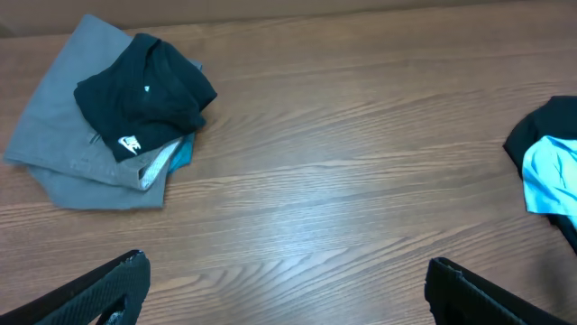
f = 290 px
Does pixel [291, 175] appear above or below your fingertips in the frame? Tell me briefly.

In the frame, pixel [291, 175] is above the fingertips.

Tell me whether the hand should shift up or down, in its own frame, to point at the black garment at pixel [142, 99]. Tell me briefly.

It's down.

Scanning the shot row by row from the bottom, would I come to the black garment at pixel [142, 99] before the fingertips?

No.

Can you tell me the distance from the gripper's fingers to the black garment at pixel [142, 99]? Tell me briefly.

Estimated at 45.0 cm.

